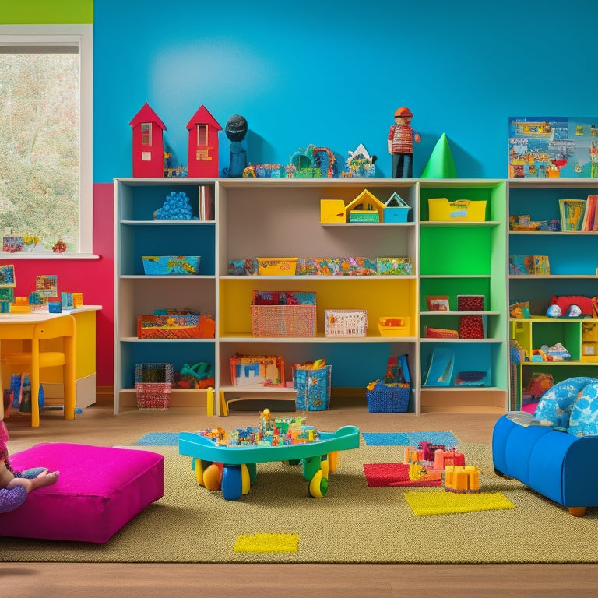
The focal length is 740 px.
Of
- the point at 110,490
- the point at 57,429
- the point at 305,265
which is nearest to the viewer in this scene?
the point at 110,490

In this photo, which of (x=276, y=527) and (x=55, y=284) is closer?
(x=276, y=527)

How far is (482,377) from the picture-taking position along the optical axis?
5.87m

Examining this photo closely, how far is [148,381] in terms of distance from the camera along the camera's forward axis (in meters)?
5.82

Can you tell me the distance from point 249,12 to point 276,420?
12.0ft

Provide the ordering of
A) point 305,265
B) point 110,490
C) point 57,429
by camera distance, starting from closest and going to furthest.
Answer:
1. point 110,490
2. point 57,429
3. point 305,265

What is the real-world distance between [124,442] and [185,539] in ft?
6.04

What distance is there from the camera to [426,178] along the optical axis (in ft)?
18.4

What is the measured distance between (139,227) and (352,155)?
1.81 meters

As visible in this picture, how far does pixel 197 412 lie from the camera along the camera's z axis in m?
5.67

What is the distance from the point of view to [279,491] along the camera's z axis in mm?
3428

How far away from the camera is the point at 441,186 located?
583 centimetres

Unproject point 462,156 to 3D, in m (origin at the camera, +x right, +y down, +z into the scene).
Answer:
(1.31, -1.14, 5.92)

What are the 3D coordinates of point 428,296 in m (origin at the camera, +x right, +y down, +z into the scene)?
(1.04, -0.02, 5.92)

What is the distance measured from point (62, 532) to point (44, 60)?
179 inches

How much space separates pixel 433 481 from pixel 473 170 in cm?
314

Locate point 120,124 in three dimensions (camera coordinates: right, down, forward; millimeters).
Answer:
(-1435, -1403, 5938)

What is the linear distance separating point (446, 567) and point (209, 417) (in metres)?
3.14

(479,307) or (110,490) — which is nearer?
(110,490)

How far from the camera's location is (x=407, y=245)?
596cm

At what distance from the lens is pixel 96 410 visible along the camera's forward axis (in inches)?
224

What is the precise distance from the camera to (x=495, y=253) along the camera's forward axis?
579cm

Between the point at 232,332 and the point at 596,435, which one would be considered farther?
the point at 232,332
